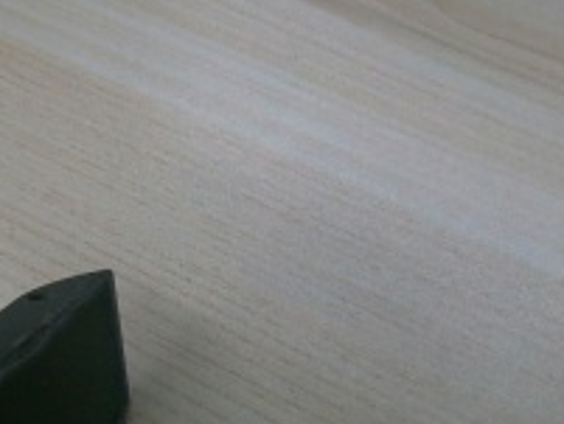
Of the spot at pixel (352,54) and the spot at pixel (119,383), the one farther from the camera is the spot at pixel (352,54).
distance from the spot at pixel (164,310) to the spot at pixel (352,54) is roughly 7 centimeters
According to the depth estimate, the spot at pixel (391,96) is 13 centimeters from the camera.
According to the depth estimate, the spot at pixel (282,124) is 13 centimeters from the camera.
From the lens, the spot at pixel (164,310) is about 11 centimeters away.
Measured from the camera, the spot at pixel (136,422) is 10 centimeters away.
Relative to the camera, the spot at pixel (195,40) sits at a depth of 14 centimeters.
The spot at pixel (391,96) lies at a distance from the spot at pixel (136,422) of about 8 centimeters.
